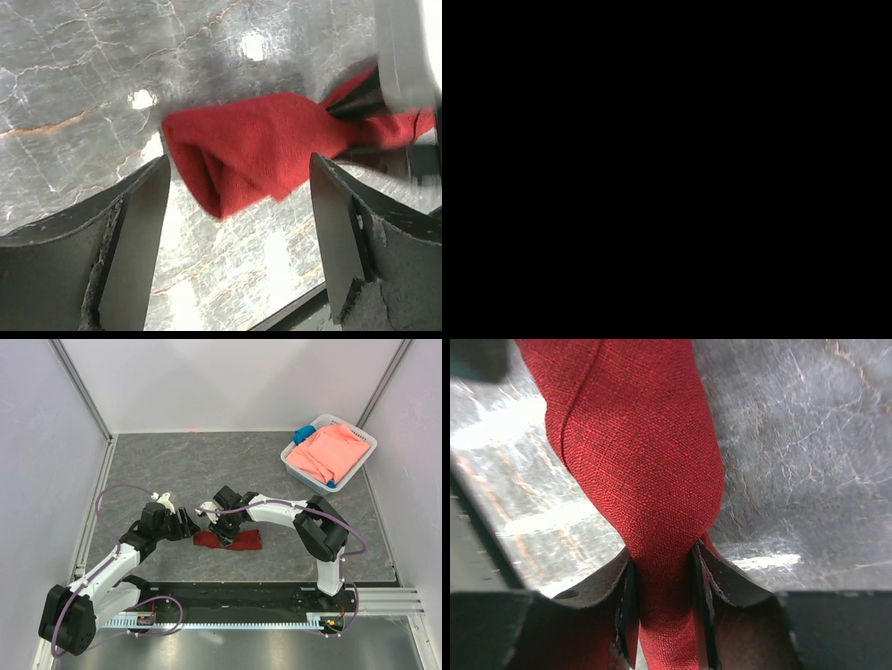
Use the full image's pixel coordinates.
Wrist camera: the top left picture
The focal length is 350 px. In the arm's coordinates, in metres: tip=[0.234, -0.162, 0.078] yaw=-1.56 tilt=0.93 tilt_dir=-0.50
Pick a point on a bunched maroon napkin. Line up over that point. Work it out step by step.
Bunched maroon napkin: pixel (256, 150)
Going straight down, the gripper lands at: (186, 145)
Error right in the image: about 0.031 m
Error up in the image: about -0.002 m
Image right, in the arm's axes = (cos(yaw), sin(yaw)) = (cos(-1.56), sin(-1.56)) = (0.011, -1.000)
Image up, in the arm's axes = (-sin(yaw), cos(yaw)) = (1.000, 0.011)
Move = error right * image right + error up * image up = 0.031 * (0.011, -1.000) + (-0.002) * (1.000, 0.011) = (-0.002, -0.031) m
Goal = tip + move = (0.234, -0.162) + (-0.002, -0.031) = (0.232, -0.193) m
Distance to move = sqrt((-0.002)^2 + (-0.031)^2) = 0.031 m
Lined up to begin with (within 0.02 m)? 0.031 >= 0.02, so no
